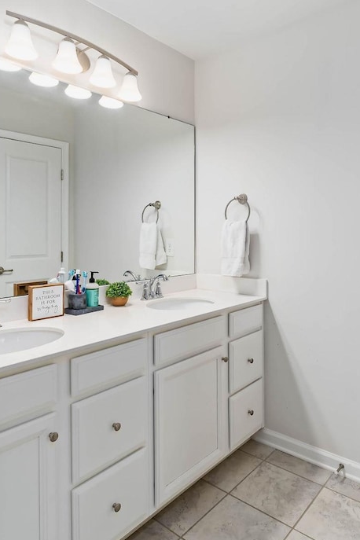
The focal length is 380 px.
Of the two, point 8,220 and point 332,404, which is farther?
point 332,404

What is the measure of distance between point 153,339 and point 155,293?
0.68 m

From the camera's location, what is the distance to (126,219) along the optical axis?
2.14 m

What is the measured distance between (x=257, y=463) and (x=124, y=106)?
2061 mm

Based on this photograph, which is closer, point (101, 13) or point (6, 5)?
point (6, 5)

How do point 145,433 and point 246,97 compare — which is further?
point 246,97

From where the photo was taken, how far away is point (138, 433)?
1517 mm

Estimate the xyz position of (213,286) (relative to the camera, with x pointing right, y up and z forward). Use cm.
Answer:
(22, -10, 244)

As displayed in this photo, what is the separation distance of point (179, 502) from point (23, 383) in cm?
108

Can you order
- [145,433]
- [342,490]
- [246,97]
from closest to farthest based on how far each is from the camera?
1. [145,433]
2. [342,490]
3. [246,97]

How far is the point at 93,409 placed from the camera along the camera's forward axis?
53.4 inches

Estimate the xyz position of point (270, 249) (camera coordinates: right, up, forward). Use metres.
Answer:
(0.52, 0.12, 2.14)

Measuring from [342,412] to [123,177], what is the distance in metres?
1.69

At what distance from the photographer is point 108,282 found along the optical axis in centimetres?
204

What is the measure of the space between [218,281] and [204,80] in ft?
4.26

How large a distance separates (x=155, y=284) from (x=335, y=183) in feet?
3.69

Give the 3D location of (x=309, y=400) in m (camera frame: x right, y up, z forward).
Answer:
(0.70, -0.70, 2.06)

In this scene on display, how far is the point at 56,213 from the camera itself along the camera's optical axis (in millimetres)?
1812

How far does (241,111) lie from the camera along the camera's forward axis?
2204mm

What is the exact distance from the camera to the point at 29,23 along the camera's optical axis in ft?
5.30

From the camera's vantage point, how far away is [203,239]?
247cm

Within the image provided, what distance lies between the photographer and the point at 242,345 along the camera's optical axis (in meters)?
2.03

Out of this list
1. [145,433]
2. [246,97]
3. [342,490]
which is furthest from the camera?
[246,97]
